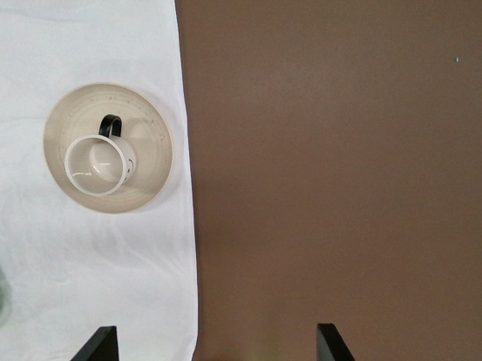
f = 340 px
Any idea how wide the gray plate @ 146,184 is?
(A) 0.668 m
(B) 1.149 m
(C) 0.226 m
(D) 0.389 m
C

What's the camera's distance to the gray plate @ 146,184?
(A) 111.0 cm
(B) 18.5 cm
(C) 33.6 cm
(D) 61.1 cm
D

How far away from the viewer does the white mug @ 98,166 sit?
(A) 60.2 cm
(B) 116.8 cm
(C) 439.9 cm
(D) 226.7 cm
A

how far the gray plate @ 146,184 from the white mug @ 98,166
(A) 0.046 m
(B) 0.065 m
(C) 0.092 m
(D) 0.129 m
C

